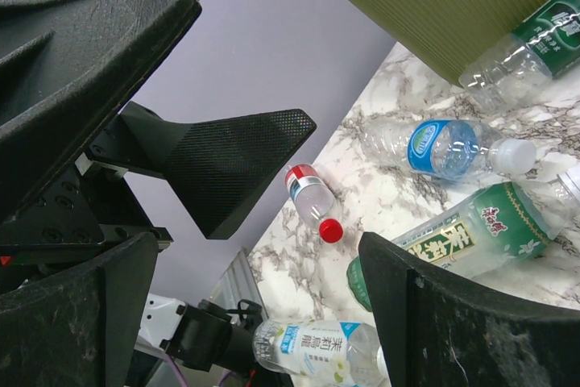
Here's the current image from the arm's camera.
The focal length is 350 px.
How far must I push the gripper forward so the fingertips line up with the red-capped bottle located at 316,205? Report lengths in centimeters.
25.0 cm
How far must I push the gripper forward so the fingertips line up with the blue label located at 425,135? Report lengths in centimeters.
21.3 cm
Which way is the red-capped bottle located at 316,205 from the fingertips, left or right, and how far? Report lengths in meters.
0.080 m to the right
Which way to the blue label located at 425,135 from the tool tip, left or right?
Right
